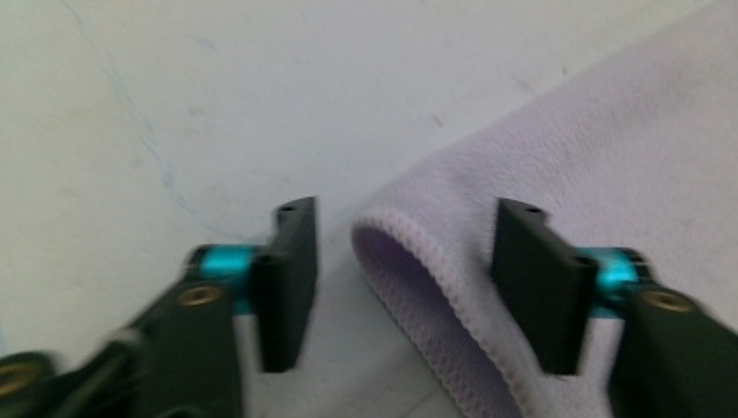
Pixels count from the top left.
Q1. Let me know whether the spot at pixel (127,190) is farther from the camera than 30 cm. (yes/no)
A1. No

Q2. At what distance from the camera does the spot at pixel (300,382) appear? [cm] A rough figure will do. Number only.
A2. 10

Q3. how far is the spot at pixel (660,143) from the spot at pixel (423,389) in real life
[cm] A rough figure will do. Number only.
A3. 12

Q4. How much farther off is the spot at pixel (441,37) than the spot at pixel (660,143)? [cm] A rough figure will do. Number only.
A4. 3

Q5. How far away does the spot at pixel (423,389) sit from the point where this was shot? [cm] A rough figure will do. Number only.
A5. 10

